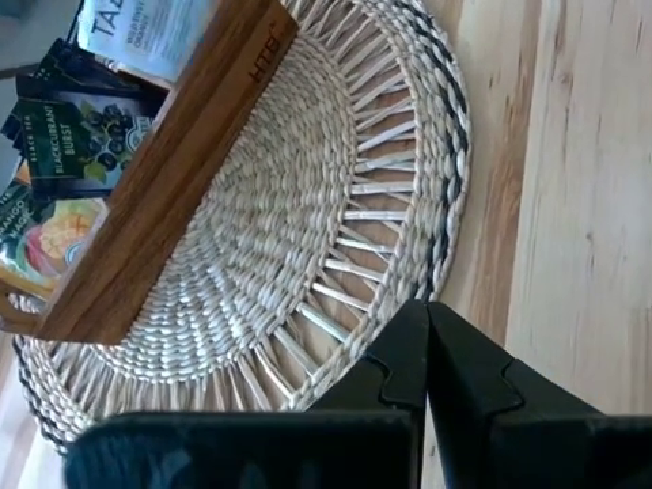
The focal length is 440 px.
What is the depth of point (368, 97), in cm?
25.5
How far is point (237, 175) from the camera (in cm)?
28.1
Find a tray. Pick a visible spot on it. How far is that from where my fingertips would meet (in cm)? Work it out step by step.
Where the fingertips would meet: pixel (432, 326), depth ≈ 11.0 cm
Tray: pixel (158, 177), depth ≈ 26.5 cm
Forward = object depth - fingertip depth = 26.5 - 11.0 = 15.5 cm
Right of the fingertips ≈ -15.1 cm
Down from the fingertips ≈ -6.3 cm
Distance = √(forward² + right² + down²) = √(15.5² + (-15.1)² + (-6.3)²) = 22.5 cm
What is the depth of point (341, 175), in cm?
24.6
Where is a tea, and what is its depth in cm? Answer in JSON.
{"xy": [71, 143], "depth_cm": 23.8}
